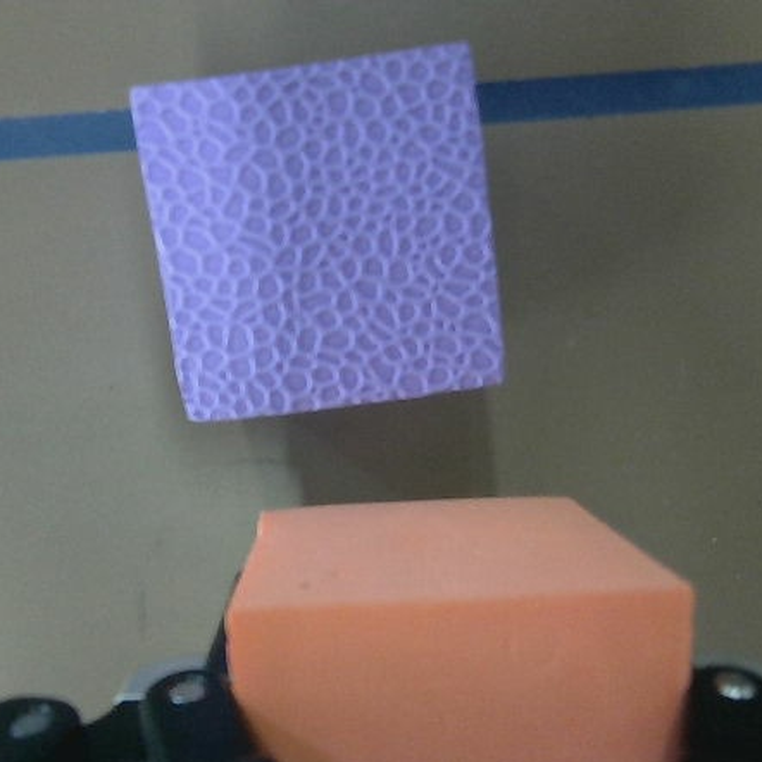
- the purple block at (321,233) distance from the orange block at (457,664): 7.4 centimetres.
- the purple block at (321,233) grip opening: 5.7 centimetres.
- further back: the orange block at (457,664) or the purple block at (321,233): The purple block.
